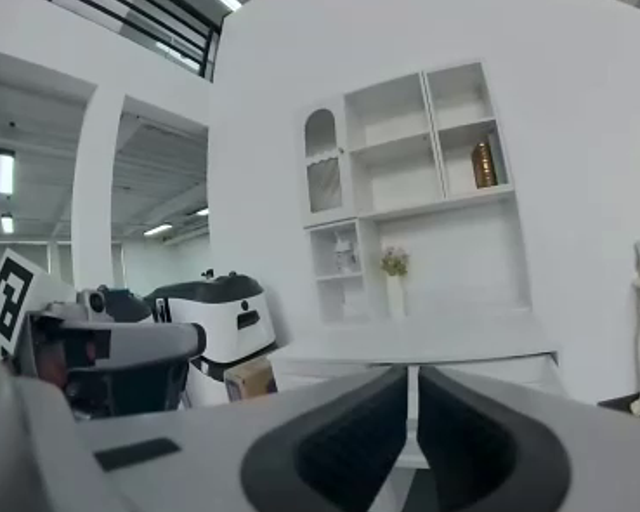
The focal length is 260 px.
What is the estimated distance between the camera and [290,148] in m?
1.741

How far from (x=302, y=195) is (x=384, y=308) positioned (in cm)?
71.6

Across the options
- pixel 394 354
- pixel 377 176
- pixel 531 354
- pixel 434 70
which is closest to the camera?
pixel 531 354

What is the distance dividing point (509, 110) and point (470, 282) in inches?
37.61

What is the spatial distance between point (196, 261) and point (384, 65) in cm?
509.9

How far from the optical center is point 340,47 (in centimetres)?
154.2

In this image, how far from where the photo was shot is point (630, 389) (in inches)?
26.27

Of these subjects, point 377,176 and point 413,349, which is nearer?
point 413,349

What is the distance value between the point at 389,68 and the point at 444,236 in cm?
110.1

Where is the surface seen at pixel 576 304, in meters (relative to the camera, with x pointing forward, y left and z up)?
(0.859, -1.203, -0.272)

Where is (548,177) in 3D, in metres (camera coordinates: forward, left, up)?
(0.910, -1.085, 0.384)

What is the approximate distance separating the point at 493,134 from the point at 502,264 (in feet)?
2.109

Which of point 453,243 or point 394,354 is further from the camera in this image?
point 453,243

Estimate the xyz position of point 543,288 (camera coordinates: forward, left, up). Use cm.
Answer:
(94.9, -104.8, -18.4)

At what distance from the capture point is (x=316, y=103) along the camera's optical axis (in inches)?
52.58

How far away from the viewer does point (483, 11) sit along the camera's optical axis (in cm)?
102.6

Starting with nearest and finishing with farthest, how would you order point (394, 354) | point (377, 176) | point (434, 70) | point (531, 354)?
point (531, 354)
point (394, 354)
point (434, 70)
point (377, 176)

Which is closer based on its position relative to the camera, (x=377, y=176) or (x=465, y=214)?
(x=465, y=214)

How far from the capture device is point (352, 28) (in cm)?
149.9

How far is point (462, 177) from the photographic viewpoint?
1.156 m

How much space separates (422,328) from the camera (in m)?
1.013

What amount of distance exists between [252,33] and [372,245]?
2.337 meters

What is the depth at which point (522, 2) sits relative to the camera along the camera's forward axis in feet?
2.886
